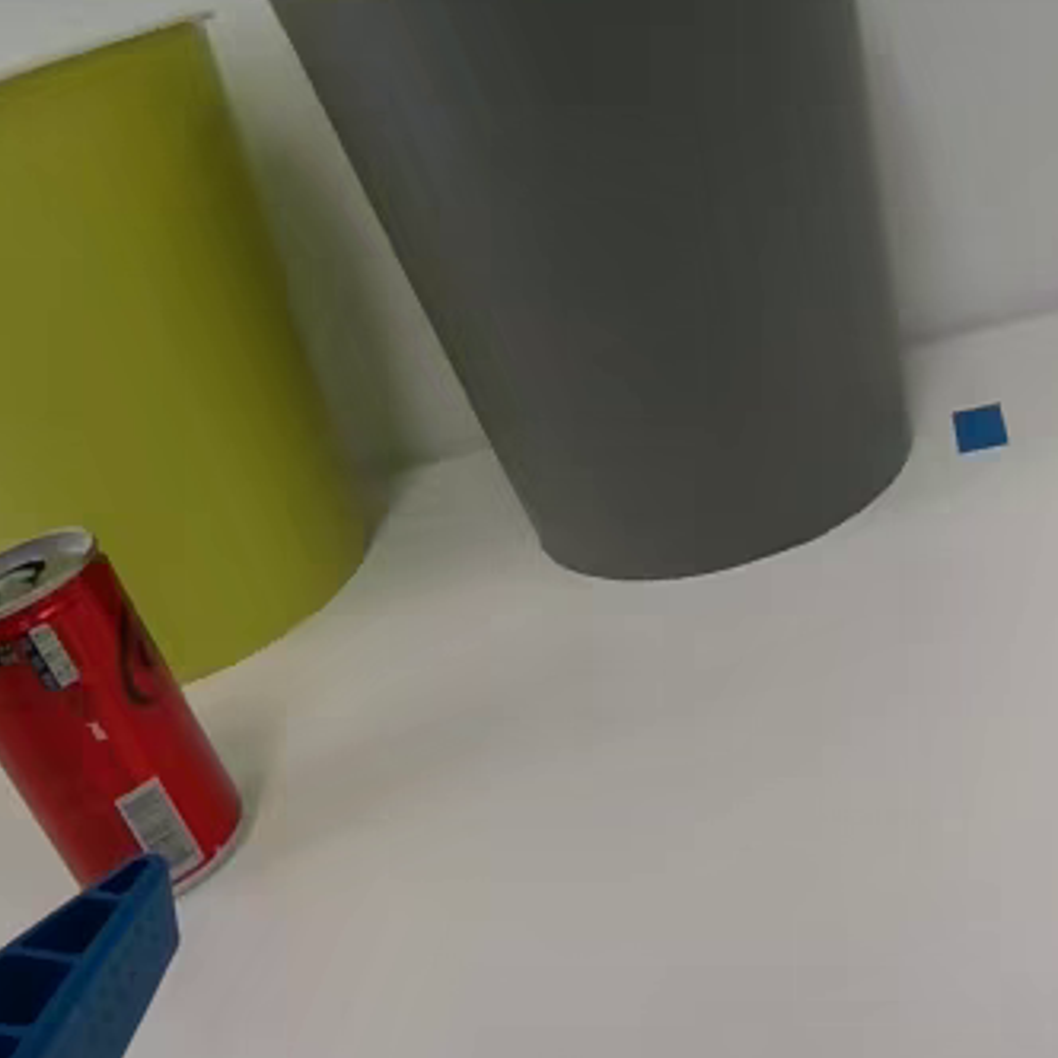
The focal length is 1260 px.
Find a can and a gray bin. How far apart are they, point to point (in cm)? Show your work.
Can: pixel (84, 753), depth ~ 34.4 cm
Gray bin: pixel (629, 211), depth ~ 38.6 cm
Difference across the image ~ 21.9 cm
Depth difference = 38.6 - 34.4 = 4.2 cm
Total distance = sqrt(difference across the image**2 + depth difference**2) = sqrt(21.9**2 + 4.2**2) = 22.3 cm
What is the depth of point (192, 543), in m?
0.48
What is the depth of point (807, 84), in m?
0.39
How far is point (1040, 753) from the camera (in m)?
0.32
